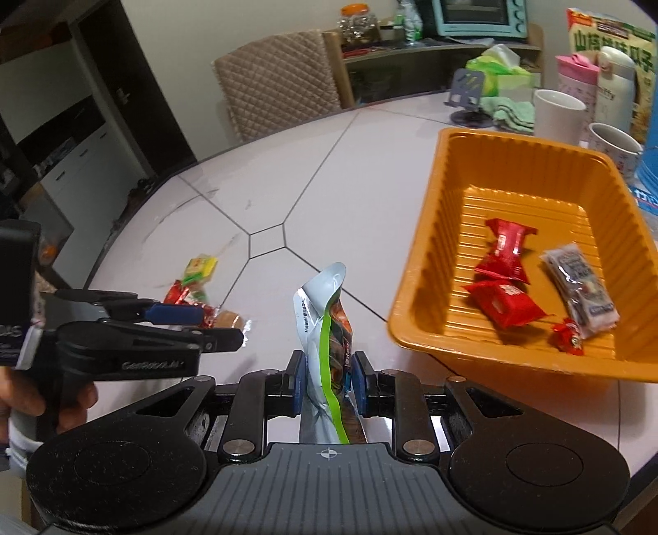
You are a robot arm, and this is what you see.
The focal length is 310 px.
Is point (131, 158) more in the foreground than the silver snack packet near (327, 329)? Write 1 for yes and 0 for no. 0
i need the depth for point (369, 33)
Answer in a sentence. Its depth is about 88.9cm.
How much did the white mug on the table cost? Can't tell from the photo
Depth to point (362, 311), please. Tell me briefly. 26.7cm, roughly.
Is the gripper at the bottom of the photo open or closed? Its jaws are partly open, with a packet between them.
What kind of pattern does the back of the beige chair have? A quilted diamond pattern
